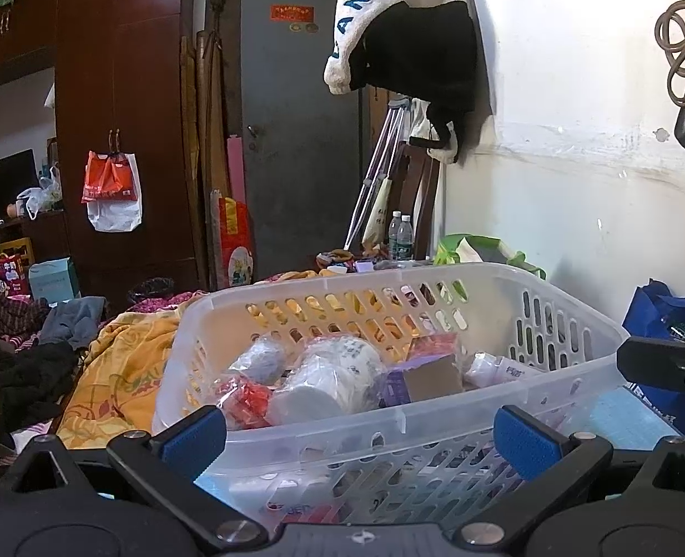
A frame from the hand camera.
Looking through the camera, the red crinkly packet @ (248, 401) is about 20.8 centimetres away.
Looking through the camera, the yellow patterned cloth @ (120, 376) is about 87.8 centimetres away.
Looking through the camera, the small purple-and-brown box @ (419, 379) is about 23.8 centimetres away.
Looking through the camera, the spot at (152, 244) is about 219.3 centimetres away.
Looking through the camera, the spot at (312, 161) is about 257.9 centimetres away.
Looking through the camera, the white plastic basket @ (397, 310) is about 35.6 centimetres away.
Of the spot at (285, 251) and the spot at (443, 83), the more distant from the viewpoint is the spot at (285, 251).
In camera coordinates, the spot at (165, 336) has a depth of 104.2 centimetres.
